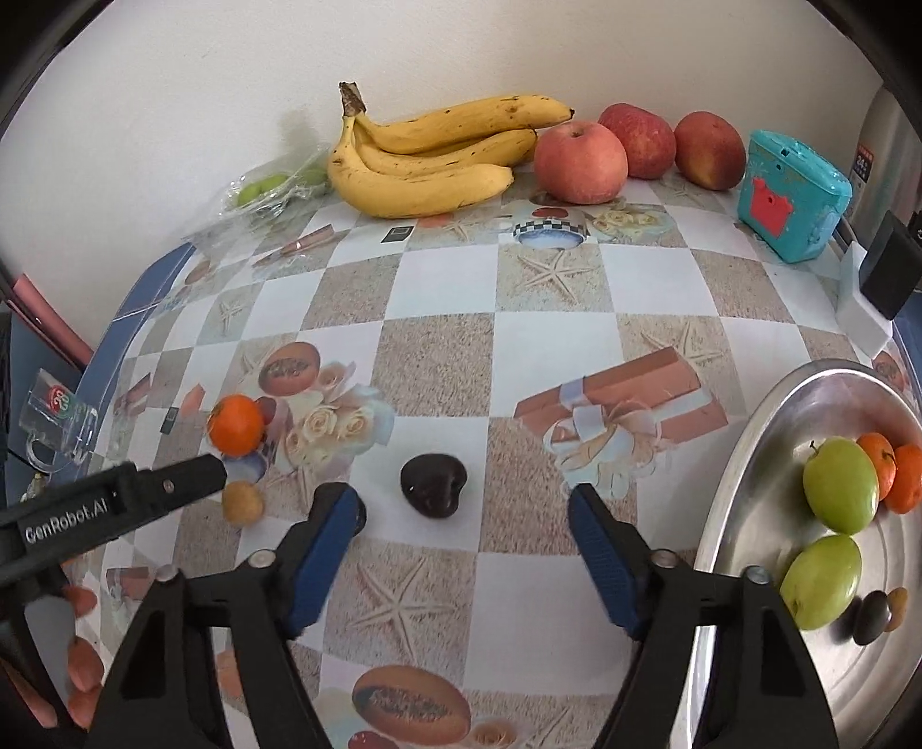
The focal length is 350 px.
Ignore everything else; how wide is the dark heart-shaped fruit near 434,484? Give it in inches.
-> 1.0 in.
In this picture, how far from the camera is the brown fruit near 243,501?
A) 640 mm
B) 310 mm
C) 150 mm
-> C
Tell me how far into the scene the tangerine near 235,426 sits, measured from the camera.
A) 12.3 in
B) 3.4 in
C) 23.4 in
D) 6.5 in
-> D
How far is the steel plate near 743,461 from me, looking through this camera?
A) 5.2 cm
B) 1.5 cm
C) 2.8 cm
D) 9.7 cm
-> D
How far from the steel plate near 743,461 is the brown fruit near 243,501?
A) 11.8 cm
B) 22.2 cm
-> B
